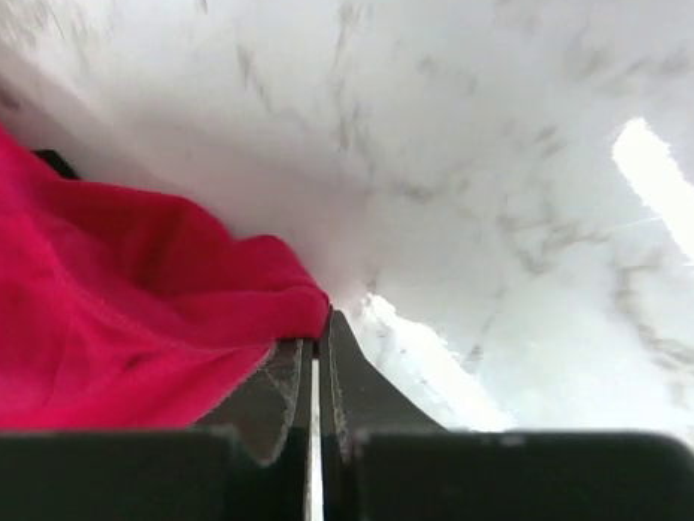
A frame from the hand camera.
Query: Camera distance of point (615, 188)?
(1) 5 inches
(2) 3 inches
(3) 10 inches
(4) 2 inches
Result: 1
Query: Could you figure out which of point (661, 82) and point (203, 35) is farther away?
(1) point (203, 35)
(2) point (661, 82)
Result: 1
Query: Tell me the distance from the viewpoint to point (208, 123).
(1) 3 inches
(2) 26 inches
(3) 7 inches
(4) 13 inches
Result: 3
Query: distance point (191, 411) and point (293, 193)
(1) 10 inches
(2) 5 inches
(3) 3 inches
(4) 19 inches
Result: 3
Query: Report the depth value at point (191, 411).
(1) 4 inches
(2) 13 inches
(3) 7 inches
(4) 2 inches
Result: 3
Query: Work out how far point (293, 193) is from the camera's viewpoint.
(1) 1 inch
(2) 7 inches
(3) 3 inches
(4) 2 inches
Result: 2
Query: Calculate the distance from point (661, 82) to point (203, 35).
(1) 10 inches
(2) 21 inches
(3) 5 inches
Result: 3
